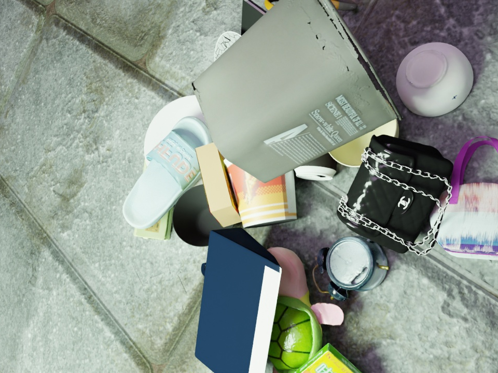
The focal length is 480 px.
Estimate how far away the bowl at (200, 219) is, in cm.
91.4
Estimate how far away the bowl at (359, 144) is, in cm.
76.0
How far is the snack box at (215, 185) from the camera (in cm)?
85.6
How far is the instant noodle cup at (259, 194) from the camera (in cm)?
82.9
